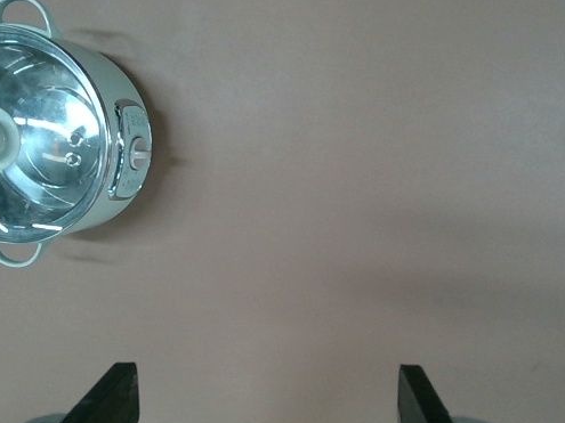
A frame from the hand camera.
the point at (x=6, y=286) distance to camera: 0.676 meters
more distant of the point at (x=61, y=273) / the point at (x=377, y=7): The point at (x=61, y=273)
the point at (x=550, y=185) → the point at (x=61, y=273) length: 0.707 meters
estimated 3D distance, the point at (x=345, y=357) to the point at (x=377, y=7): 0.484 meters
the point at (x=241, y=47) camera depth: 0.593 meters
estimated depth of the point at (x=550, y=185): 0.580 meters
